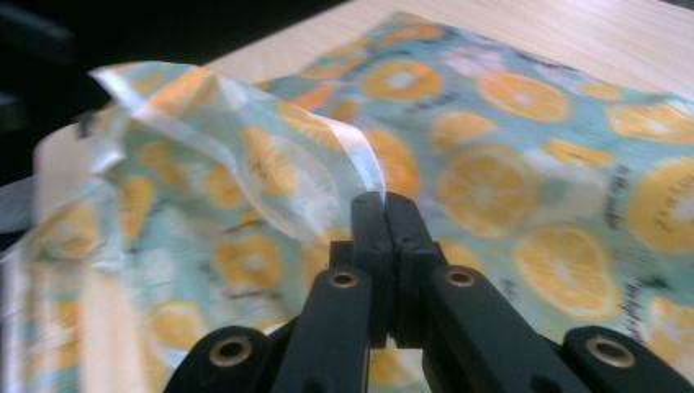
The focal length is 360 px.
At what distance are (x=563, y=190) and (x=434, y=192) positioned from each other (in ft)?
0.25

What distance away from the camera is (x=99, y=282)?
0.24 metres

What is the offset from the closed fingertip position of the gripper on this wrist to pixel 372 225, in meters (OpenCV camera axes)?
(-0.002, 0.001, -0.023)

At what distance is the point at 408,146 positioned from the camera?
25.6 cm

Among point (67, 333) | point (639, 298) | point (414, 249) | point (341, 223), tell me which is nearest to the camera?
point (414, 249)

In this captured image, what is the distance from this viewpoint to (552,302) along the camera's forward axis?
7.38 inches

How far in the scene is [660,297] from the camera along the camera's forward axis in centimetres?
18.2

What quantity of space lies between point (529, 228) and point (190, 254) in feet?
0.73

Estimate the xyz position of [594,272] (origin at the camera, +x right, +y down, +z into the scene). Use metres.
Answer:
(0.136, 0.042, 0.194)

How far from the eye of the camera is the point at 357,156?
0.410 feet

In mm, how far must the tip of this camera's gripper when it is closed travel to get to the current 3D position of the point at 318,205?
33

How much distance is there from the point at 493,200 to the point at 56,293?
30.1 cm

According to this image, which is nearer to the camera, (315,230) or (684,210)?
(315,230)

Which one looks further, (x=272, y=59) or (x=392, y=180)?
(x=272, y=59)

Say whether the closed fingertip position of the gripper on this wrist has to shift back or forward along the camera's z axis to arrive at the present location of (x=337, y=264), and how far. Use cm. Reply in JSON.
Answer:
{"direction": "back", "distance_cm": 2.8}

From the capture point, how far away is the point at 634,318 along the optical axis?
0.18m

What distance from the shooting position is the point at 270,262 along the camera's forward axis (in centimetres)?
22.9

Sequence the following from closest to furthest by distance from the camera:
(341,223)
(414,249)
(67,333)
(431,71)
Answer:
(414,249) → (341,223) → (67,333) → (431,71)

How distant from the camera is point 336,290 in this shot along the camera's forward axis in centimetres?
6.7

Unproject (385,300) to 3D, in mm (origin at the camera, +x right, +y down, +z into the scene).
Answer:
(9, 23, 79)

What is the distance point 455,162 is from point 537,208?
0.190 feet

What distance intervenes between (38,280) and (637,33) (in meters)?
0.54

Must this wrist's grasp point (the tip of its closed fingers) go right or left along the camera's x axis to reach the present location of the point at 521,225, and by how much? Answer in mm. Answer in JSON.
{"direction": "right", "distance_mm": 98}

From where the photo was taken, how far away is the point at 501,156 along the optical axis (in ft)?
0.76

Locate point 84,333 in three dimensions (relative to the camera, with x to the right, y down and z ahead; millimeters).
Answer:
(-167, 87, 225)

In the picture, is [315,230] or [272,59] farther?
[272,59]

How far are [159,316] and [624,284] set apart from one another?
0.879 ft
